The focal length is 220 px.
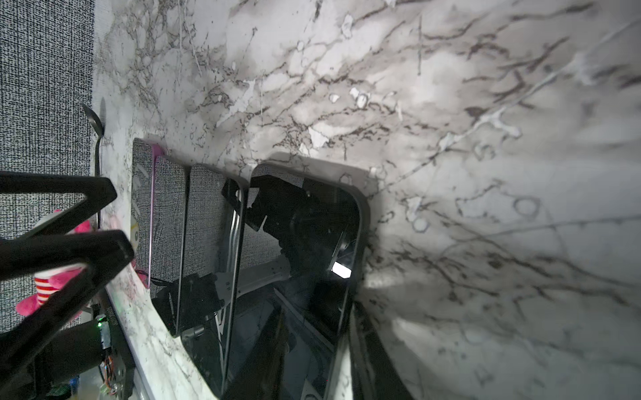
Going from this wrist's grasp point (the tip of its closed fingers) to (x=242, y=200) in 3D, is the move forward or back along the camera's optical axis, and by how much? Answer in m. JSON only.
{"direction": "forward", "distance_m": 0.036}

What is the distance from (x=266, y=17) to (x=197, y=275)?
16.9 centimetres

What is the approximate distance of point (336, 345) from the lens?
9.4 centimetres

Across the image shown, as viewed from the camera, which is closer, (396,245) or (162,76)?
(396,245)

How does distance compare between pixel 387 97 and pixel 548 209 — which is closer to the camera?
pixel 548 209

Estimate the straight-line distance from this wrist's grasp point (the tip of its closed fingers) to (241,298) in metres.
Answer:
0.057

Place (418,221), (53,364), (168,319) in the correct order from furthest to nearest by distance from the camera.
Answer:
(53,364), (168,319), (418,221)

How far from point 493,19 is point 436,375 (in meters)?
0.110

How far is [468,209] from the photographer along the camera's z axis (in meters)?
0.072

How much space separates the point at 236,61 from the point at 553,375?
0.194 meters

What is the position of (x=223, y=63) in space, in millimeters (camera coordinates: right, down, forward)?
(-62, -84, 158)

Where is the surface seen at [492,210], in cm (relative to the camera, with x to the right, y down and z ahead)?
(5.5, 0.5, 6.9)

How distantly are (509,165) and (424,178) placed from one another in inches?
0.91

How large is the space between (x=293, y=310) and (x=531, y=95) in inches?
4.53

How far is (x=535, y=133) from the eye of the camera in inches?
2.46

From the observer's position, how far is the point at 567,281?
59mm

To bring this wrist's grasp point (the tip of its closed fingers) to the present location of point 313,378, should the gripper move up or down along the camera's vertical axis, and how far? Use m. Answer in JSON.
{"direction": "down", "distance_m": 0.029}

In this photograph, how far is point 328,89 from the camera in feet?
0.343

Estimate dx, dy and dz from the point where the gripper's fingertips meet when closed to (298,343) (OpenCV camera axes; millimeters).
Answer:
(-5, 18, 13)

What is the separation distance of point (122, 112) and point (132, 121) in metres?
0.051

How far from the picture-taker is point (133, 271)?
29.4 cm

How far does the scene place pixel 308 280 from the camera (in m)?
0.102

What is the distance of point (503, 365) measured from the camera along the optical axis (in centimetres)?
6.8

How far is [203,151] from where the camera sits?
177mm

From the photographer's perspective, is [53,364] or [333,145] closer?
[333,145]

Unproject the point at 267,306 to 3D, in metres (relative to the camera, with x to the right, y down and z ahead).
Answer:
(-0.023, 0.057, 0.119)

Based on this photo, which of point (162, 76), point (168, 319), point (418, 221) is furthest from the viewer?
point (162, 76)
